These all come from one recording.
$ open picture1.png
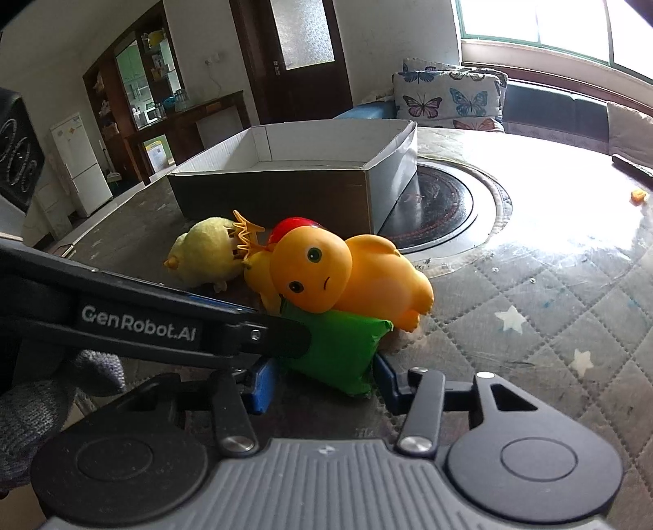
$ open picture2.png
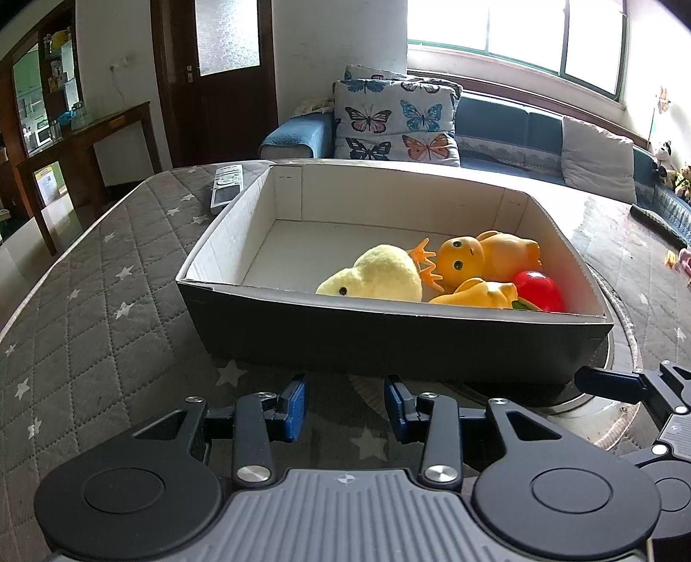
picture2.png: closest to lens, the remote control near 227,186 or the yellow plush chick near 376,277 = The yellow plush chick
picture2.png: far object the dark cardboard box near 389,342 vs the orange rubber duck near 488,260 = The orange rubber duck
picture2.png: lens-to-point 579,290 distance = 19.5 cm
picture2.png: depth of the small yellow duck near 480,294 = 18.1 cm
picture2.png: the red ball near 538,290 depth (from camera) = 20.5 cm
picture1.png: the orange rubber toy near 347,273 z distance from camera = 14.4 cm
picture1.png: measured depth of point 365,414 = 15.2 cm
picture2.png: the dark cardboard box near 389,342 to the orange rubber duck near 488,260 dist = 12.6 cm
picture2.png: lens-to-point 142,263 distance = 31.2 cm
